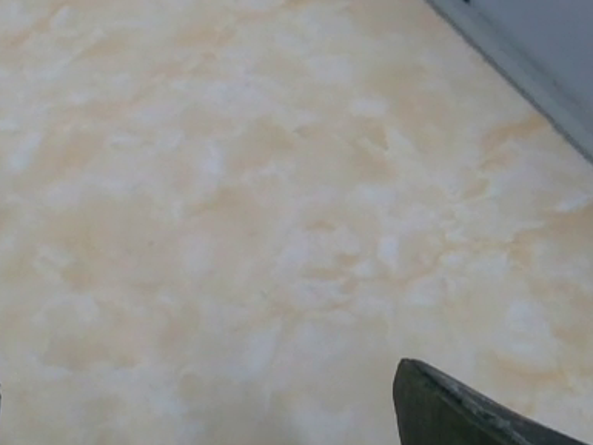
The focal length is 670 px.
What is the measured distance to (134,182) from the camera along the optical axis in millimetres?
276

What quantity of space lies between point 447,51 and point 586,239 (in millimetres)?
119

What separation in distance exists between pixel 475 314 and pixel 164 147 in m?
0.145

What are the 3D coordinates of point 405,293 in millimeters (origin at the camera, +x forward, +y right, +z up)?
(251, 39, -26)

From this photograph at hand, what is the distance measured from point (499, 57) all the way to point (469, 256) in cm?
12.4

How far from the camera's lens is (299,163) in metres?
0.288

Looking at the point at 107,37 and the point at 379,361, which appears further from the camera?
the point at 107,37

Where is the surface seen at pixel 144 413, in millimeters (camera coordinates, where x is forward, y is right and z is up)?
(213, -51, -63)

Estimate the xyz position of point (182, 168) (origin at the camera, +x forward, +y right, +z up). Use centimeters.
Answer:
(28.3, -4.9, 2.3)

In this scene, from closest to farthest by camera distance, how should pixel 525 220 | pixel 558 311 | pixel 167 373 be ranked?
pixel 167 373 → pixel 558 311 → pixel 525 220

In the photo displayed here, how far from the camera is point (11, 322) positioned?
231 mm

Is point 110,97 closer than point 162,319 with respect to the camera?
No

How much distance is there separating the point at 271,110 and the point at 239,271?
9.0 centimetres

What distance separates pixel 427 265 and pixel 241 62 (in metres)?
0.139

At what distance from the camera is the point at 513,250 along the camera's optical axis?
266mm

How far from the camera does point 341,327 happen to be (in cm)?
24.0

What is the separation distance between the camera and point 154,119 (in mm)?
301

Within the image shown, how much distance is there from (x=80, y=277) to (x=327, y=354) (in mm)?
96

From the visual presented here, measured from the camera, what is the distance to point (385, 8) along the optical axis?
36.1 cm

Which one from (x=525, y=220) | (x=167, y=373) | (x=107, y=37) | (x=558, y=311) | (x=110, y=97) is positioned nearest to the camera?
(x=167, y=373)

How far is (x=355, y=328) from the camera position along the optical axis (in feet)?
0.786

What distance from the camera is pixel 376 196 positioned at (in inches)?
11.00
